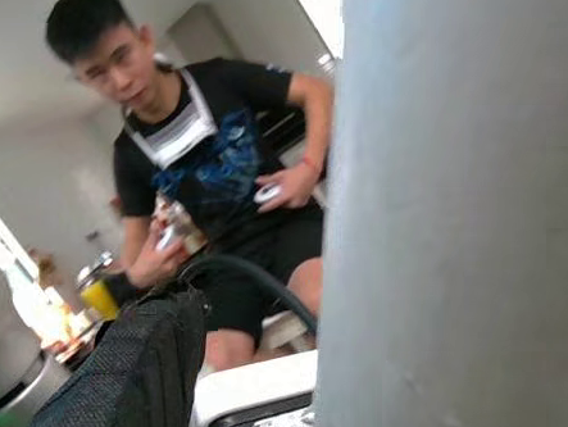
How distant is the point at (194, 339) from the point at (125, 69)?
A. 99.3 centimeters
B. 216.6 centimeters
A
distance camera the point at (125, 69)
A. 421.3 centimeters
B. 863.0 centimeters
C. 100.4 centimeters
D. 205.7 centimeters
C
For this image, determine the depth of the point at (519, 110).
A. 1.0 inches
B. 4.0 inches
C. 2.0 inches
C
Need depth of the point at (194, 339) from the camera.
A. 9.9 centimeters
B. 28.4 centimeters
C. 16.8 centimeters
A
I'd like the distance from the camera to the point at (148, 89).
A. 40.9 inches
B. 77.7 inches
A
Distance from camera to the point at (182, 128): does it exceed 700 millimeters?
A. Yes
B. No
A
